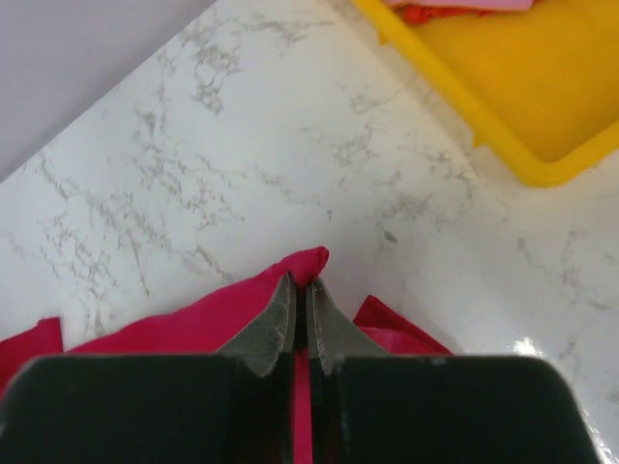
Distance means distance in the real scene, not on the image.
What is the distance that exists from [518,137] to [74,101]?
0.499 meters

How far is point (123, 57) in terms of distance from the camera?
17.63 inches

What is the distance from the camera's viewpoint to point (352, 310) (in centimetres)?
29.7

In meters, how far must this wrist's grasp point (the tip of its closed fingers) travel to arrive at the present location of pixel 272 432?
0.091

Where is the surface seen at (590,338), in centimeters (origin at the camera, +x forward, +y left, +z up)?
(23.6, -17.9, -6.7)

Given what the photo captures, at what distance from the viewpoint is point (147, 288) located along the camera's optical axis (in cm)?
38.1

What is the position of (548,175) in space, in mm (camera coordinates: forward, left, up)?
(209, -134, 32)

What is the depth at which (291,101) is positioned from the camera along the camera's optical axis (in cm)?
36.0

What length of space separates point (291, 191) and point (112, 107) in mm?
281

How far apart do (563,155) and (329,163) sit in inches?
6.86

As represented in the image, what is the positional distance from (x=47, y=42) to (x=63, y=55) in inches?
0.80

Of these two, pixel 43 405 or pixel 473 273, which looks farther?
pixel 473 273

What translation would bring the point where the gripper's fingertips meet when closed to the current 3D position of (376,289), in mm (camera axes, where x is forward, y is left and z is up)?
(144, -55, -23)

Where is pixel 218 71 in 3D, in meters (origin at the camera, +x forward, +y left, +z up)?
(0.405, 0.097, 0.175)

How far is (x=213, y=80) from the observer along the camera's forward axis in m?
0.405

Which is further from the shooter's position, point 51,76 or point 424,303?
point 51,76

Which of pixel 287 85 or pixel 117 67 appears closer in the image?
pixel 287 85

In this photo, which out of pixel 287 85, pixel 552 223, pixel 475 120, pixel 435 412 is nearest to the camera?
pixel 435 412

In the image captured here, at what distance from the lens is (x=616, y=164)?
9.81 inches

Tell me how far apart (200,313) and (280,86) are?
8.90 inches

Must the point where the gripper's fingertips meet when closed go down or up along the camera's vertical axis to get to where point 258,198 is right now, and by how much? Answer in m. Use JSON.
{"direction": "up", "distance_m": 0.053}

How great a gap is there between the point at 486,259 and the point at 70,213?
45.4 cm

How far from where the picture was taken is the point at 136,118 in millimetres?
439

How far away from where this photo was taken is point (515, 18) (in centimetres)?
29.2

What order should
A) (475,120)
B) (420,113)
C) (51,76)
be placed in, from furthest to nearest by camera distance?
(51,76) > (420,113) > (475,120)

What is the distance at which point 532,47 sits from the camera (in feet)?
0.927

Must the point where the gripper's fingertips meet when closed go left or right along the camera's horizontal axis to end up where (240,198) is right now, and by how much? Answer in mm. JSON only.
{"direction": "left", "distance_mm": 62}
